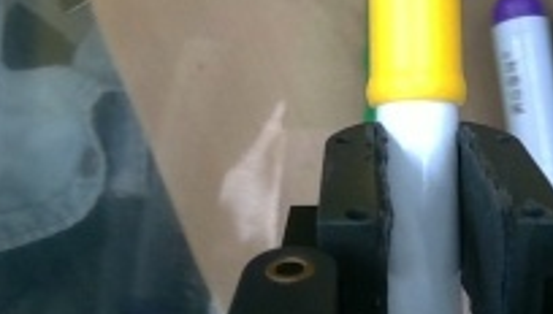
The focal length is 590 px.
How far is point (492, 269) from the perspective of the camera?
0.077 m

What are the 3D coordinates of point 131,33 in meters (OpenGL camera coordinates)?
(-0.054, 0.047, -0.234)

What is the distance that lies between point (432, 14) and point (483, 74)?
0.274 feet

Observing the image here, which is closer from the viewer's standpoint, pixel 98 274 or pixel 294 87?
pixel 294 87

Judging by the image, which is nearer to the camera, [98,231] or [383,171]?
[383,171]

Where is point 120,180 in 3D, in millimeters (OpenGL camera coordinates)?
(-57, -8, -234)

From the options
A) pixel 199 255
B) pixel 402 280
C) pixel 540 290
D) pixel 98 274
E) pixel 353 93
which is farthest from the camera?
pixel 98 274

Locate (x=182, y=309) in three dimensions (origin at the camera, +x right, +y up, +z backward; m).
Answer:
(-0.032, -0.053, -0.216)

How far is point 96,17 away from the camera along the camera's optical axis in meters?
0.242

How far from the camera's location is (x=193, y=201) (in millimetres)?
217

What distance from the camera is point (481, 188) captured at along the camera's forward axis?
8.4 centimetres

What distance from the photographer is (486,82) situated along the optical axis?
0.174 metres

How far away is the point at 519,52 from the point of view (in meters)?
0.151

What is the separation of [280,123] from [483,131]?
0.365ft

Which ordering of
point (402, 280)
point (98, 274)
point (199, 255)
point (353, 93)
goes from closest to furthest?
point (402, 280)
point (353, 93)
point (199, 255)
point (98, 274)

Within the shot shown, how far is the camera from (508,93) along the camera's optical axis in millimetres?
153

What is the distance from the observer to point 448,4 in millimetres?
102

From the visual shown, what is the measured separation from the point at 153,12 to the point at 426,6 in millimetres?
152

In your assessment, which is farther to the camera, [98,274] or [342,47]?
[98,274]

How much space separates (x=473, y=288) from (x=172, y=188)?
150mm

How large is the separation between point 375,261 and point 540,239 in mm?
21

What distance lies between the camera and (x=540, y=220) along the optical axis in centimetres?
7.0

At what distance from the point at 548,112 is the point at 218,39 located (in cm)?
12.0
